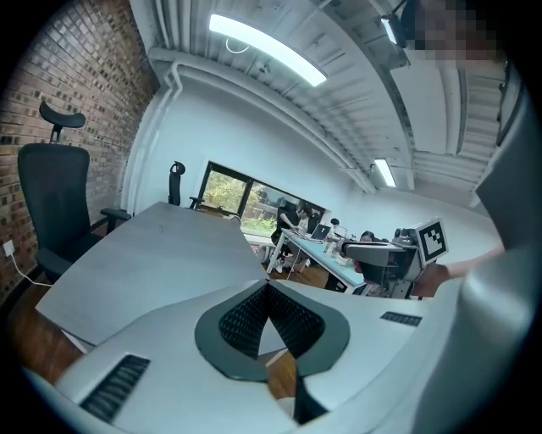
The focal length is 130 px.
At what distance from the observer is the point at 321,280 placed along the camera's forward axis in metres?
2.15

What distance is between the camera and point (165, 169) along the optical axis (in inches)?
65.87

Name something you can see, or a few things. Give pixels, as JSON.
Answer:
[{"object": "wall", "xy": [51, 77]}]

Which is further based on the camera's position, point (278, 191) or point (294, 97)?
point (278, 191)

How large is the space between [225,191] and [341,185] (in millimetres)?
3061

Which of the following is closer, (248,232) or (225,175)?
(225,175)

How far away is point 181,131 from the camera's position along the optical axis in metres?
1.60

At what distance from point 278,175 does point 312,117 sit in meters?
1.35

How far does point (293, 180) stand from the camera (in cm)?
267.2

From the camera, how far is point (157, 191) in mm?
1707

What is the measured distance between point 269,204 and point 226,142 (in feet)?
4.93

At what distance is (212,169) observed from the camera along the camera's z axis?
2.14m

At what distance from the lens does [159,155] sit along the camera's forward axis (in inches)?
61.56

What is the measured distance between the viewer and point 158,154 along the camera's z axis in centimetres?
155.1

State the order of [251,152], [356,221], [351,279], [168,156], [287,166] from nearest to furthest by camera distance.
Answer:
[351,279] → [168,156] → [251,152] → [287,166] → [356,221]

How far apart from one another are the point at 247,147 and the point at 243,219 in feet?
4.76

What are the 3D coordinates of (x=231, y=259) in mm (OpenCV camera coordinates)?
(-163, 198, 557)

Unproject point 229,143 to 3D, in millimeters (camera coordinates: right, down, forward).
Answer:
(-642, -1245, 1982)
